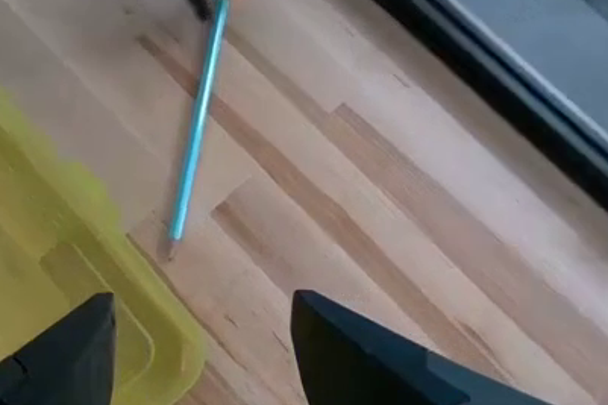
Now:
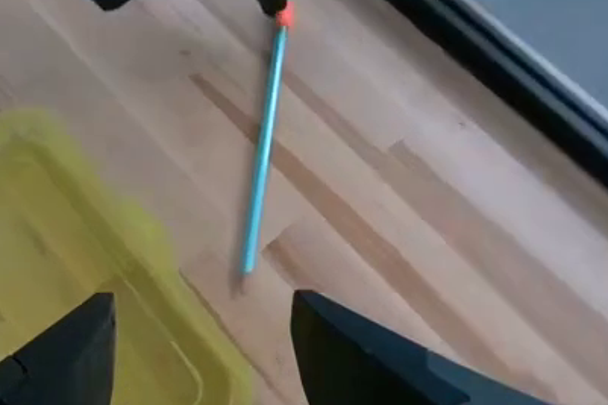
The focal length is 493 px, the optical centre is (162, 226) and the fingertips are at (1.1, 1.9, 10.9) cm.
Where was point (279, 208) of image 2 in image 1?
[228, 170]
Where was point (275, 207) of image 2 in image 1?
[223, 168]
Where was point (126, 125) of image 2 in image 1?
[70, 86]
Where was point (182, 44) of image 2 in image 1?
[126, 3]
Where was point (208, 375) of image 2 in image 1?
[159, 338]
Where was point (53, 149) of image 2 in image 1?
out of view
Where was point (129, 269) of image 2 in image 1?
[76, 234]
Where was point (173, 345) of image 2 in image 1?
[124, 308]
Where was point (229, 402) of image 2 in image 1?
[181, 365]
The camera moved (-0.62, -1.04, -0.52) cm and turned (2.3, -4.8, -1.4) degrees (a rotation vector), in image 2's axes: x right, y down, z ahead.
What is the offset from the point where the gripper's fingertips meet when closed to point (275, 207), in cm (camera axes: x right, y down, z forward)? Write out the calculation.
Match in image 1: (223, 168)
Lens distortion: small
With the camera's turn undone = (223, 168) rotated by (-2.3, 4.8, 1.4) degrees = (266, 189)
Disparity in y = 189 - 207 = -18 px
Pixels from centre = 189 - 226 = -37 px
Depth = (focal length * move down - pixels from centre * move ahead) / disparity = (493 * (-1.04) - (-37) * (-0.52)) / (-18) = (-512.72 - 19.24) / (-18) = -531.96 / (-18) = 29.6 cm
Right of the camera = (x - centre x) * depth / focal length = (275 - 162) * 29.6 / 493 = 6.8 cm
Down from the camera = (y - centre y) * depth / focal length = (207 - 226) * 29.6 / 493 = -1.1 cm
From the fingertips = (right, down, depth) - fingertips = (6.8, -1.1, 29.6) - (1.1, 1.9, 10.9) = (5.7, -3.0, 18.7) cm
Between the fingers? no
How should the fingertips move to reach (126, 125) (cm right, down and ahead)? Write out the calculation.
Match in image 1: (70, 86)
Lens distortion: small
With the camera's turn undone = (70, 86) rotated by (-2.3, 4.8, 1.4) degrees = (116, 107)
Disparity in y = 107 - 125 = -18 px
Pixels from centre = 107 - 226 = -119 px
Depth = (focal length * move down - pixels from centre * move ahead) / disparity = (493 * (-1.04) - (-119) * (-0.52)) / (-18) = (-512.72 - 61.88) / (-18) = -574.6 / (-18) = 31.9 cm
Right of the camera = (x - centre x) * depth / focal length = (126 - 162) * 31.9 / 493 = -2.3 cm
Down from the camera = (y - centre y) * depth / focal length = (125 - 226) * 31.9 / 493 = -6.5 cm
From the fingertips = (right, down, depth) - fingertips = (-2.3, -6.5, 31.9) - (1.1, 1.9, 10.9) = (-3.4, -8.4, 21.0) cm
Between the fingers? no
